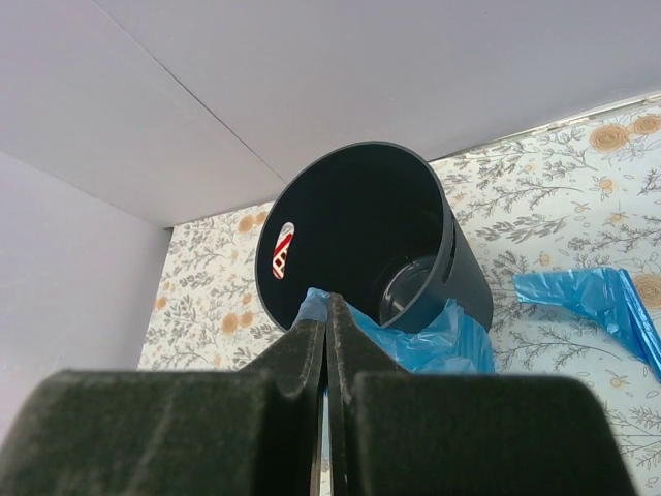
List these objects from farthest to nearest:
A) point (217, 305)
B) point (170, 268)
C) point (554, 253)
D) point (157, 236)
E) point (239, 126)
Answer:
point (157, 236), point (170, 268), point (217, 305), point (239, 126), point (554, 253)

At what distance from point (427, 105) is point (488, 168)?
0.412 feet

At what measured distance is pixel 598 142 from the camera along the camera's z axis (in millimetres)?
510

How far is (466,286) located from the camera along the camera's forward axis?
1.221 feet

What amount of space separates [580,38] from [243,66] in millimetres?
399

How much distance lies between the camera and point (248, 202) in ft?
2.72

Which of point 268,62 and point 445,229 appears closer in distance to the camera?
point 445,229

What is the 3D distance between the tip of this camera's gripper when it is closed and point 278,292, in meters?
0.26

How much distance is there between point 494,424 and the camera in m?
0.03

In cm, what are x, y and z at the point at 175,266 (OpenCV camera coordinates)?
(-34.3, 3.0, 89.1)

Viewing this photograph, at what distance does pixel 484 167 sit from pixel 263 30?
13.70 inches

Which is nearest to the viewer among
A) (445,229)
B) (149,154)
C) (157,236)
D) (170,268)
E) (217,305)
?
(445,229)

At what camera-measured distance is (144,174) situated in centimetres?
76.6

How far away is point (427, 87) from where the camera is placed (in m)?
0.53

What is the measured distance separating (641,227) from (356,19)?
1.295ft

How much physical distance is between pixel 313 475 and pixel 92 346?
0.89 m

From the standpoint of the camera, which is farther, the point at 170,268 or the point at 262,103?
the point at 170,268

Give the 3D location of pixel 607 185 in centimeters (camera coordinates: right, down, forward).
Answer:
(33.4, -8.1, 48.4)

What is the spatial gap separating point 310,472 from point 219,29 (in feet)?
1.71

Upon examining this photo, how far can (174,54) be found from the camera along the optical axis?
514 millimetres

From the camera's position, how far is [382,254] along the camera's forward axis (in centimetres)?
54.5

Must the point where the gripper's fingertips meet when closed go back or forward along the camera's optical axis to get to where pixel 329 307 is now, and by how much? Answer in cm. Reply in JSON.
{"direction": "back", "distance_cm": 2.0}

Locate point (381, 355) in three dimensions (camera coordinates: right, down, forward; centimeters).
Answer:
(1.1, 2.3, 9.0)

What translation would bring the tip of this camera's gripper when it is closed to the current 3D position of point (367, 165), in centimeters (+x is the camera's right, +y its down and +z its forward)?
(3.8, -10.6, 25.7)

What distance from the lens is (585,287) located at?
1.353 feet

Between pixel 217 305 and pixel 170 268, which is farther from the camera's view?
pixel 170 268

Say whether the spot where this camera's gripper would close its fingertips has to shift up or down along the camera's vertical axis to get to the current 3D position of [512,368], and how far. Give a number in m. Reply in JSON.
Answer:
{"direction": "down", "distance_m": 0.114}
